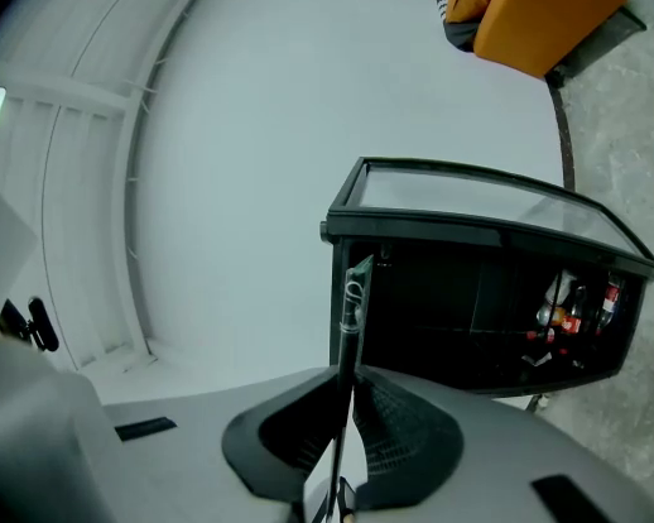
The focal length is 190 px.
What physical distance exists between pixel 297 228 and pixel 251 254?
0.827ft

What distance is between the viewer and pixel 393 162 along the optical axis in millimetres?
525

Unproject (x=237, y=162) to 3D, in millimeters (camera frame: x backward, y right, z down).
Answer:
(-800, -417, -454)

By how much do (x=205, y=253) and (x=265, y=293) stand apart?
0.413 metres

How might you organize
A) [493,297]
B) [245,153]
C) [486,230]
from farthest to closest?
[245,153]
[493,297]
[486,230]

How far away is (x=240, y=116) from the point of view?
2.520 ft

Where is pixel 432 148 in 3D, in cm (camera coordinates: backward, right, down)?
(-57.4, 37.3, -41.9)

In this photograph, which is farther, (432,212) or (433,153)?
(433,153)

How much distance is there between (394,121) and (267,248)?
71.9cm

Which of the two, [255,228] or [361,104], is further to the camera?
[255,228]

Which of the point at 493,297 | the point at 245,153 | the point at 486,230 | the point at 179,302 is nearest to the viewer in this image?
the point at 486,230

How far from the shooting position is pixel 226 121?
793mm

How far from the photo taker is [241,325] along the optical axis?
91.6cm

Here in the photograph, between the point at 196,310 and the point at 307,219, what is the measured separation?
866 mm

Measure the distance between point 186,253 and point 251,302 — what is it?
1.680 ft

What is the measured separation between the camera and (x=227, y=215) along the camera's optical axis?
85.0 cm

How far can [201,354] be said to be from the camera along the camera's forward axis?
1.059 metres

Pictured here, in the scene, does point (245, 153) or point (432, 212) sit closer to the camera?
point (432, 212)

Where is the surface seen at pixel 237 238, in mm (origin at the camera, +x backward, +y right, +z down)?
(-849, -410, -108)

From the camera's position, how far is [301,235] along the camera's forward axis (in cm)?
76.2

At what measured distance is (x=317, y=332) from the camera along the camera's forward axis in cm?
80.3

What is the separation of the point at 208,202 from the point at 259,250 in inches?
15.35

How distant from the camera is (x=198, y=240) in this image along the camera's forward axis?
929 millimetres
